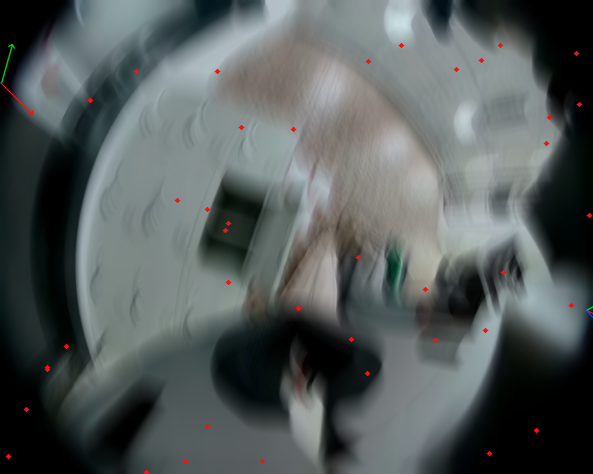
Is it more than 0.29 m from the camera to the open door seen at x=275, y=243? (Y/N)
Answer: Y
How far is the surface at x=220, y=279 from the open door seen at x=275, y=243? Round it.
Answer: about 0.33 m
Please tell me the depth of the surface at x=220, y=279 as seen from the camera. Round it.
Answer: about 0.59 m
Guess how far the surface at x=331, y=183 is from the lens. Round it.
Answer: about 1.31 m
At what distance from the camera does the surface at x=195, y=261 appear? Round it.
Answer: about 0.54 m
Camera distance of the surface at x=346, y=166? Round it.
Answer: about 1.39 m
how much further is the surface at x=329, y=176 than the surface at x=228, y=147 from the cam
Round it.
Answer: about 0.73 m
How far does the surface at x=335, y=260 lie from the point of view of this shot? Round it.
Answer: about 0.99 m
